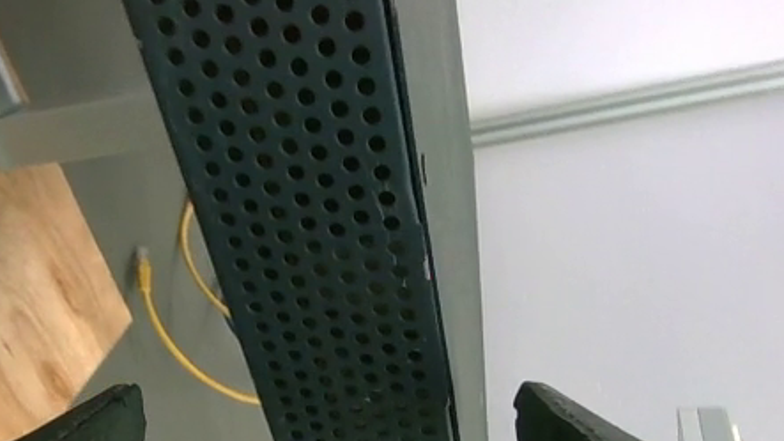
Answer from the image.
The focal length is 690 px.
Question: Suppose a grasp at the current spot misses the silver bar at pixel [119, 123]. Seen from the camera, which side of the silver bar at pixel [119, 123] did the empty grasp land on, left or right?
1. left
2. right
Answer: 2

Question: For someone facing the lens head-on, which arm, right or left, would have to reach across their body to touch the silver bar at pixel [119, 123]?
1. left
2. right
Answer: 1

